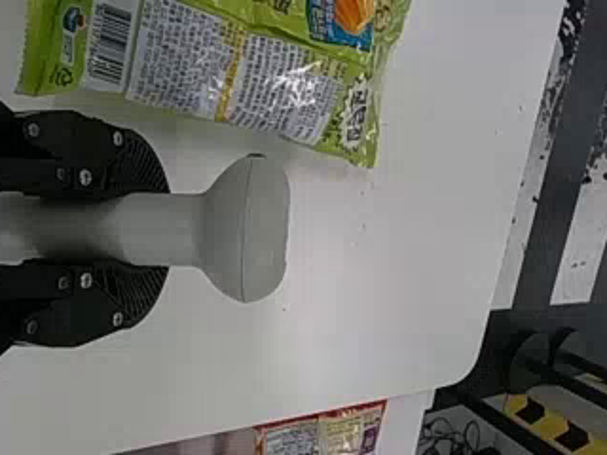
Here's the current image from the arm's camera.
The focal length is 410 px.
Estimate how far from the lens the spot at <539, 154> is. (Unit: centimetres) Around 175.1 cm
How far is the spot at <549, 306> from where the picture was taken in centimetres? Around 208.3 cm
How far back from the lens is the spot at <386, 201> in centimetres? Around 37.0 cm
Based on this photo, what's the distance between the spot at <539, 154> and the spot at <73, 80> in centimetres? Around 191.9 cm
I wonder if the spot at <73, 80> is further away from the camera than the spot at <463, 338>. No
